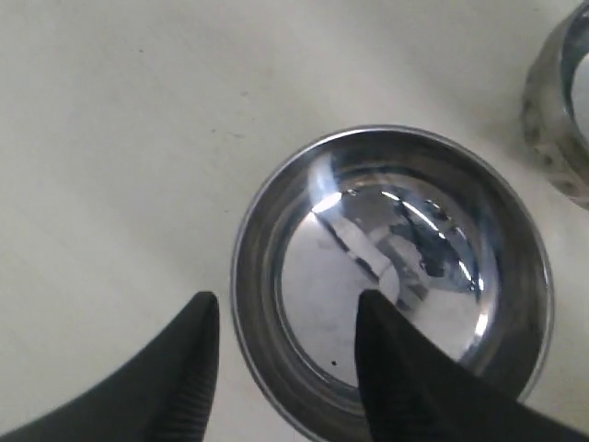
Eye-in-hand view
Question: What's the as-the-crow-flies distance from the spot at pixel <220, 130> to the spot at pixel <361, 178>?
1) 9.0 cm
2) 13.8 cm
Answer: 1)

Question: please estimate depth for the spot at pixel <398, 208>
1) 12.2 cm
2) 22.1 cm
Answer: 2)

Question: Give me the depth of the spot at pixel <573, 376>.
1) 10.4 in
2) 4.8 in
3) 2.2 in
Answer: 1)

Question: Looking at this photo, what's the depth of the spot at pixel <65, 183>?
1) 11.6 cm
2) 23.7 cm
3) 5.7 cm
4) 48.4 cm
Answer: 2)

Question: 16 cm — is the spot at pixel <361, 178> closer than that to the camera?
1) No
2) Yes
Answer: 1)

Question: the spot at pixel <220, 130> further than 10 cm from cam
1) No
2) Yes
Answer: 2)

